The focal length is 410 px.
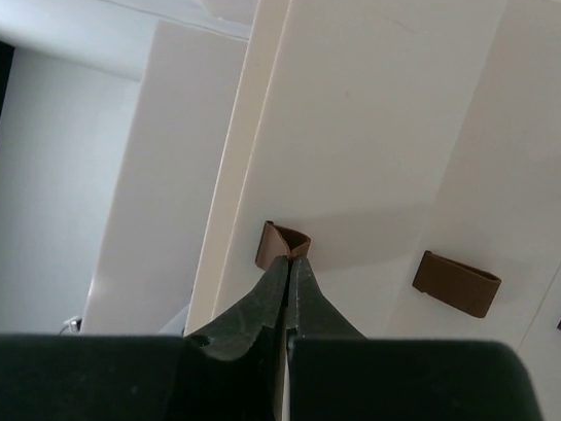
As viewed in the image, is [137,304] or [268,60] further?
[137,304]

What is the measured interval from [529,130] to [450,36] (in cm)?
6.4

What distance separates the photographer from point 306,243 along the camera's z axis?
16.4 centimetres

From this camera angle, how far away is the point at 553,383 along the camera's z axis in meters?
0.20

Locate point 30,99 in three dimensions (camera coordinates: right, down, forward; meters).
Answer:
(-1.170, -0.521, 1.961)

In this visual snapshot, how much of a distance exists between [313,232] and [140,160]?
593mm

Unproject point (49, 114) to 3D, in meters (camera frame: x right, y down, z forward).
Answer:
(-1.082, -0.450, 1.962)

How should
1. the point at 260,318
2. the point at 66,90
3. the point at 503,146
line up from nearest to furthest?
the point at 260,318 → the point at 503,146 → the point at 66,90

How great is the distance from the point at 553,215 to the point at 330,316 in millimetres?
153

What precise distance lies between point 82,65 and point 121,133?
1.107 ft

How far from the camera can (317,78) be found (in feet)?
0.50

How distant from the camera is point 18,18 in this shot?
1204mm

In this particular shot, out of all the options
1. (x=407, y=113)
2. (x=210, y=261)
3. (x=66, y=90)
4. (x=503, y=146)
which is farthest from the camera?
(x=66, y=90)

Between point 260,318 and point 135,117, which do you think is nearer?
point 260,318

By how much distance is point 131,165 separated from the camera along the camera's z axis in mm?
699

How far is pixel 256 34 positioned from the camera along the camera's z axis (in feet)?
0.57

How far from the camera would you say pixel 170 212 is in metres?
0.70

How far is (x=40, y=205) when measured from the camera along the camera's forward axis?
202.3 centimetres

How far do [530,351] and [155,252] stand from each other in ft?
2.01

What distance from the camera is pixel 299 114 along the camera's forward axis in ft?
0.51

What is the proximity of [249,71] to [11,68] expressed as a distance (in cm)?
224.3

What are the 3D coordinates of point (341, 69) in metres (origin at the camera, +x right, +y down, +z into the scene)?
(0.023, -0.053, 0.152)

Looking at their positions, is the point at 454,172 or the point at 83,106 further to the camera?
the point at 83,106
